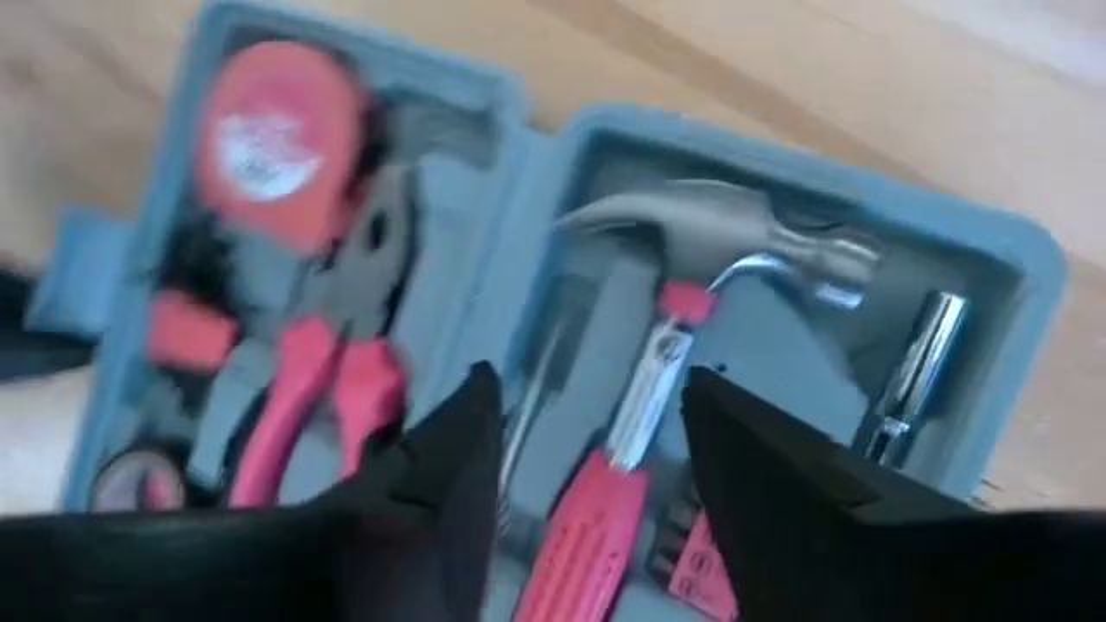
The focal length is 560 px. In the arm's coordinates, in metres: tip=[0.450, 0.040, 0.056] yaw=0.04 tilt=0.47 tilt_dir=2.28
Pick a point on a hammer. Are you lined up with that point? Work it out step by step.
Hammer: pixel (728, 241)
Spot straight below the gripper: (643, 379)
Gap right in the image ≈ 0.023 m
Gap up in the image ≈ 0.038 m
Image right, in the arm's axes = (cos(yaw), sin(yaw)) = (cos(0.04), sin(0.04)) = (0.999, 0.040)
Image up, in the arm's axes = (-sin(yaw), cos(yaw)) = (-0.040, 0.999)
Move = gap right * image right + gap up * image up = 0.023 * (0.999, 0.040) + 0.038 * (-0.040, 0.999) = (0.021, 0.039) m
New position = tip + move = (0.450, 0.040) + (0.021, 0.039) = (0.471, 0.079) m
Length of the move = sqrt(0.021^2 + 0.039^2) = 0.044 m
Lined up (within 0.02 m)? 0.044 >= 0.02, so no
